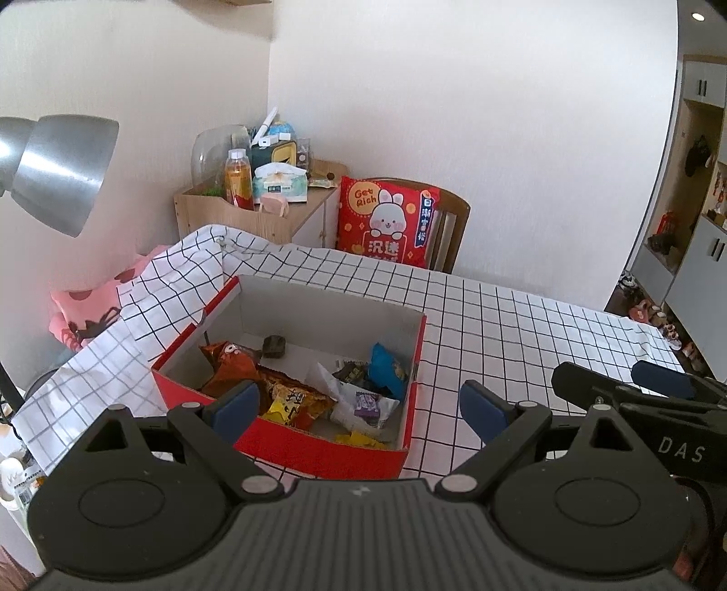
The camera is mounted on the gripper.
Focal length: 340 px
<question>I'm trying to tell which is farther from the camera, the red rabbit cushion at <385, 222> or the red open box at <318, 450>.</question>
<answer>The red rabbit cushion</answer>
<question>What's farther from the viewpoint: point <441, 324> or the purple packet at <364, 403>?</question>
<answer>Point <441, 324></answer>
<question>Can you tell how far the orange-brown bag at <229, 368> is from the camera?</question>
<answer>354 millimetres</answer>
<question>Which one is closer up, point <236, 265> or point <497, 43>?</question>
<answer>Point <236, 265></answer>
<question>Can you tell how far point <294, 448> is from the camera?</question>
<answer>318 millimetres</answer>
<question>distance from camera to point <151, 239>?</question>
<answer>731 millimetres</answer>
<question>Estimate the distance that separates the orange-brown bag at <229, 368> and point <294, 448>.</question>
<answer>113 millimetres</answer>
